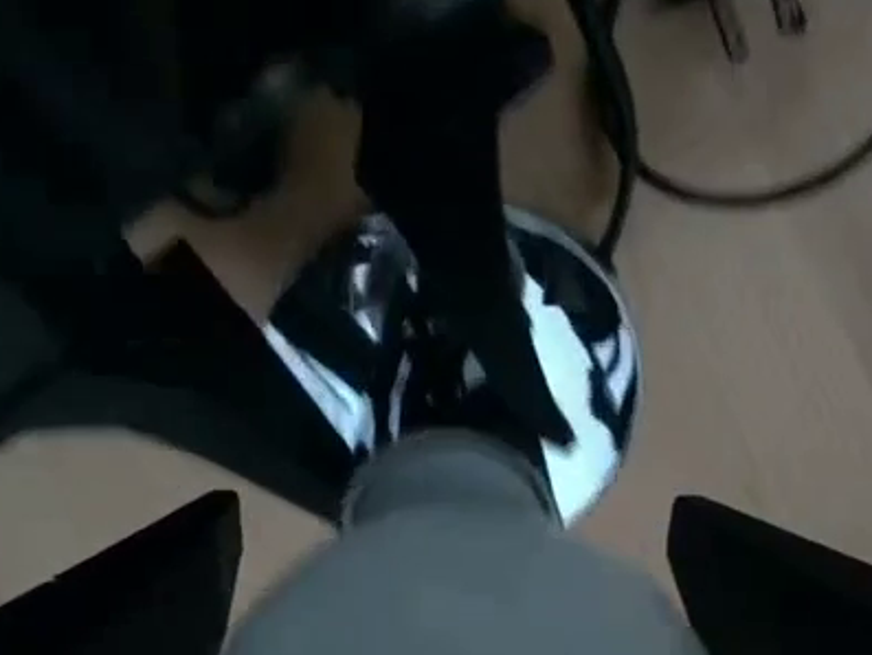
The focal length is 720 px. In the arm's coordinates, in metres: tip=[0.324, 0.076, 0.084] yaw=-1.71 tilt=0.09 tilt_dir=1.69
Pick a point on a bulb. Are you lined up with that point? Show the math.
Bulb: pixel (442, 640)
Going straight down, the gripper lands at: (461, 514)
Error right in the image ≈ -0.002 m
Error up in the image ≈ 0.010 m (measured parallel to the ground, though from here the point appears below the landing spot)
Image right, in the arm's axes = (cos(yaw), sin(yaw)) = (cos(-1.71), sin(-1.71)) = (-0.139, -0.990)
Image up, in the arm's axes = (-sin(yaw), cos(yaw)) = (0.990, -0.139)
Move = error right × image right + error up × image up = -0.002 × (-0.139, -0.990) + 0.010 × (0.990, -0.139) = (0.010, 0.001) m
New position = tip + move = (0.324, 0.076) + (0.010, 0.001) = (0.334, 0.077) m
Length of the move = √(0.010² + 0.001²) = 0.010 m
Lined up (within 0.02 m)? 0.010 < 0.02, so yes
